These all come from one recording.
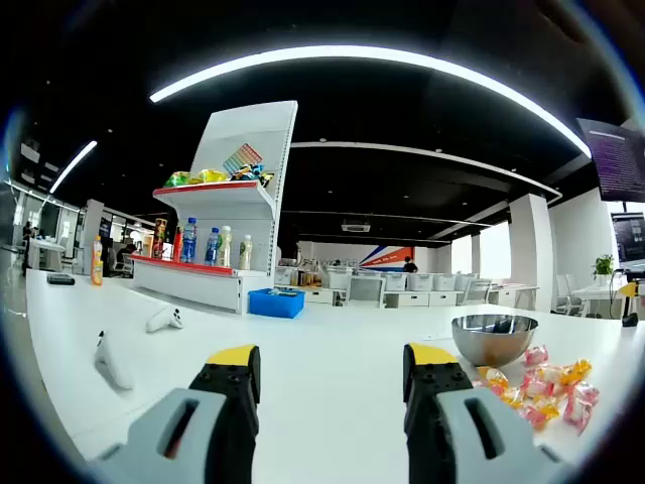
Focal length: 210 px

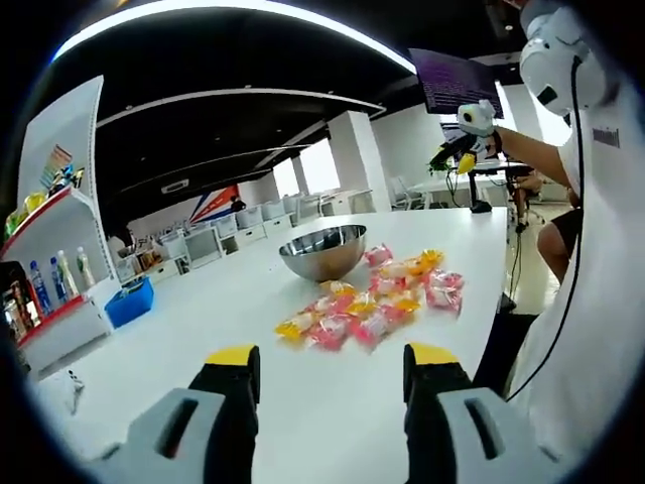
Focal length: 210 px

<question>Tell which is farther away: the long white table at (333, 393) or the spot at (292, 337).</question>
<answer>The spot at (292, 337)</answer>
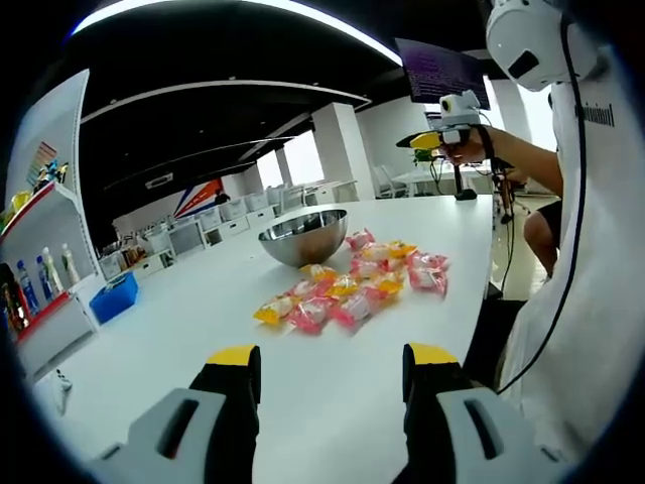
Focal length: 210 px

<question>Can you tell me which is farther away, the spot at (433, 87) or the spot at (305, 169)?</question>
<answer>The spot at (305, 169)</answer>
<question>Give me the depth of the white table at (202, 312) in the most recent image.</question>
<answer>355 millimeters</answer>
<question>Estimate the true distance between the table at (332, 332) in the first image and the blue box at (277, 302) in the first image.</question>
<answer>264 millimeters</answer>
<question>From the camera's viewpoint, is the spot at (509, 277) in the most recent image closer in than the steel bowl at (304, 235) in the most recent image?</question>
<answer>No</answer>
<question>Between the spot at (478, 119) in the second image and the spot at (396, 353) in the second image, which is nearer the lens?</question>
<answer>The spot at (396, 353) in the second image</answer>
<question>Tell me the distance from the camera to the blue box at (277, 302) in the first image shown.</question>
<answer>768 millimeters</answer>
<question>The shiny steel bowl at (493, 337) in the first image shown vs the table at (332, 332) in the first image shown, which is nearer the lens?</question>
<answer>The shiny steel bowl</answer>
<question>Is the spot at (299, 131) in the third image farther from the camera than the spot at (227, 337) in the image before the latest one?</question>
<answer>Yes</answer>
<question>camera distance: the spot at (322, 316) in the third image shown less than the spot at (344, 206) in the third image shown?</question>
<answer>Yes</answer>
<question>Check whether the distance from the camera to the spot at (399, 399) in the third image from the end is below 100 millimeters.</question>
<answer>No</answer>
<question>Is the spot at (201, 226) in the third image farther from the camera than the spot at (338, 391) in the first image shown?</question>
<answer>Yes</answer>
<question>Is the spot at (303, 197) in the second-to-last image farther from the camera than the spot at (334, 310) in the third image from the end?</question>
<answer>Yes</answer>
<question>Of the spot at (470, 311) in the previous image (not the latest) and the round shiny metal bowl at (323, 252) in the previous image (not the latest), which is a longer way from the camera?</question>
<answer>The round shiny metal bowl at (323, 252) in the previous image (not the latest)</answer>
